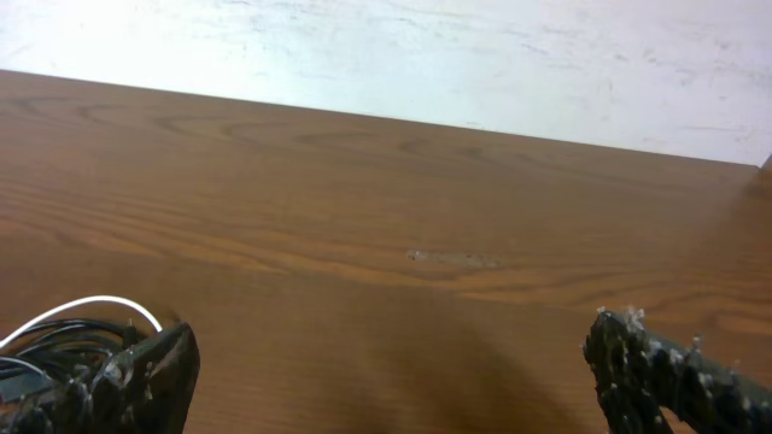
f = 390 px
what's the forward distance to the paler brown board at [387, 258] from the fingertips along the gripper's axis
Answer: 23.5cm.
Find the left/right offset of the paler brown board relative to the tips of the gripper.
Answer: 0.3cm right.
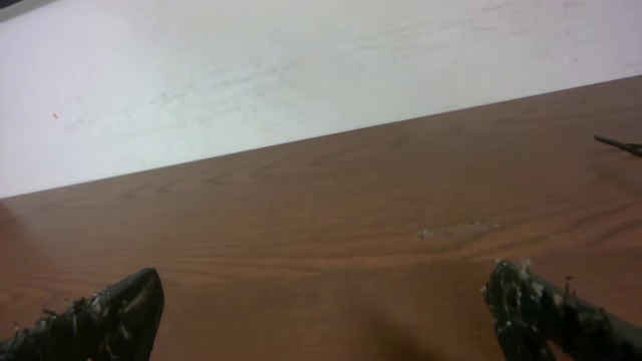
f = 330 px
what's the forward distance to the paler brown board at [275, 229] from the fingertips along the gripper's axis
Answer: 28.1cm.
Find the left/right offset of the paler brown board relative to the tips of the gripper.
Answer: 5.7cm left.
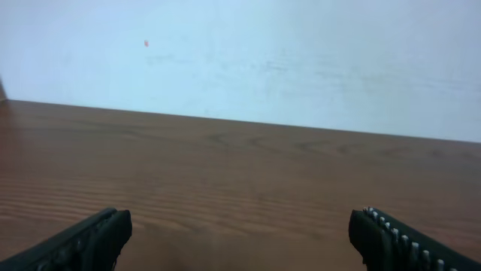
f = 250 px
what's the forward distance to the paler brown board at [241, 192] from the fingertips along the gripper's axis
Answer: 24.7cm.
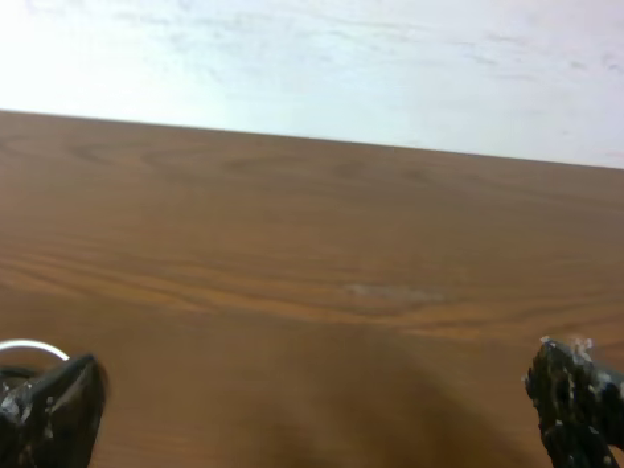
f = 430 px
what's the forward distance to the paler brown board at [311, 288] from the fingertips along the gripper's axis
Answer: 23.7cm.
